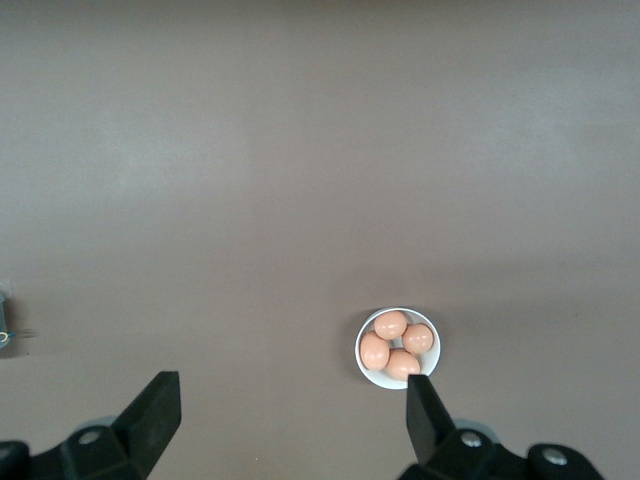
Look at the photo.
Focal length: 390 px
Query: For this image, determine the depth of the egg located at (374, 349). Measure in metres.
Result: 0.536 m
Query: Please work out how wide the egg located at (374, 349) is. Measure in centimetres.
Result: 4.0 cm
